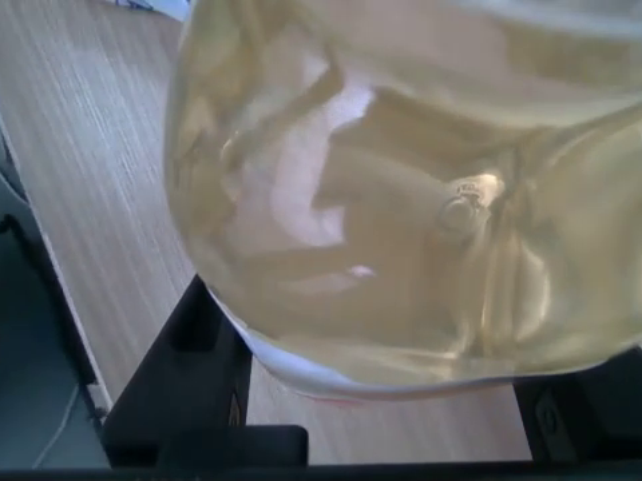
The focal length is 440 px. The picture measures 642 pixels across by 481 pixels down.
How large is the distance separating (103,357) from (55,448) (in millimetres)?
792

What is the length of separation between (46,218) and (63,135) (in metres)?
0.067

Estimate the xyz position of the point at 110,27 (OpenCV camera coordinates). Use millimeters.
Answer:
(-181, -184, 373)

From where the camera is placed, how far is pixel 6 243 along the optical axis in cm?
88.9

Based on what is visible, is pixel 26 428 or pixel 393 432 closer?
pixel 393 432

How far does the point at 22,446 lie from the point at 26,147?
806 millimetres

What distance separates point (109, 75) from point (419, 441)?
438 mm

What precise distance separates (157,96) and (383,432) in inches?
14.46

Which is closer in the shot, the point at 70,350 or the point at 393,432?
the point at 393,432

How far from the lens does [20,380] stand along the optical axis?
0.873 m

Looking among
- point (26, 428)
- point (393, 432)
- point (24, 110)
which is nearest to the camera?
point (24, 110)

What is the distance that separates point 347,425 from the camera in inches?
15.35

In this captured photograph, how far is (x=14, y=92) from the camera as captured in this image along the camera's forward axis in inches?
12.57

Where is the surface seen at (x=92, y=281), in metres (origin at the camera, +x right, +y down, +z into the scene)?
(-0.163, 0.029, 0.314)

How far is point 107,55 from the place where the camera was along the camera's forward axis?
365mm

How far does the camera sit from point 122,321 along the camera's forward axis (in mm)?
318

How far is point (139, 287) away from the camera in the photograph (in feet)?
1.081

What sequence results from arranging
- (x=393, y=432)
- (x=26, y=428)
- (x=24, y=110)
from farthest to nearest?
(x=26, y=428) → (x=393, y=432) → (x=24, y=110)

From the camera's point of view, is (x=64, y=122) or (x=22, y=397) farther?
(x=22, y=397)

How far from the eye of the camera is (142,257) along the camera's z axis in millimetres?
336

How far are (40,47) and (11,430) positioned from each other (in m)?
0.825

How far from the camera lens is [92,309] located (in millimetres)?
309

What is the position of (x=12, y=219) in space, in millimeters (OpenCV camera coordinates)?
(-637, -43, 905)
